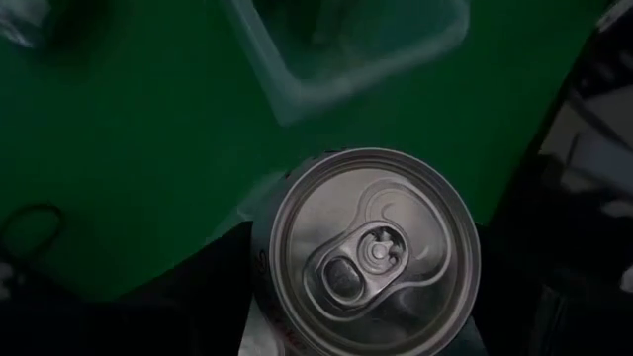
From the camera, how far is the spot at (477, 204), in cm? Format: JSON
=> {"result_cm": 44.8}
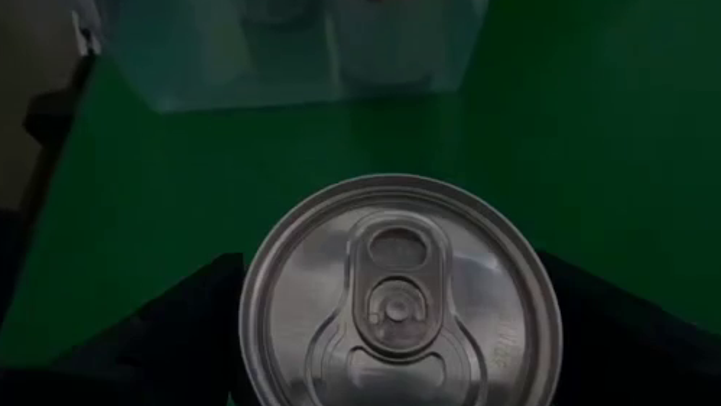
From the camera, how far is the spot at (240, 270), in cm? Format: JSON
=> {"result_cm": 9.4}
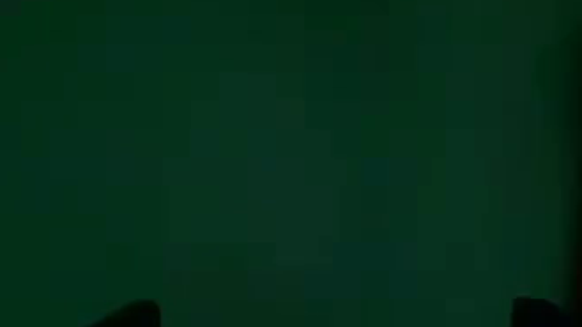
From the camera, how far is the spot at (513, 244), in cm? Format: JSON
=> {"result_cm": 35.7}
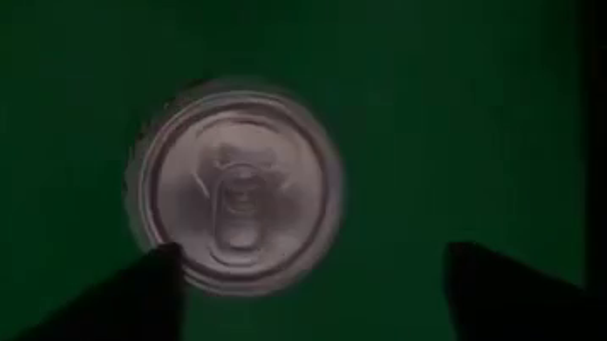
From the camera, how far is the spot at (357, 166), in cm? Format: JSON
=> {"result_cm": 28.7}
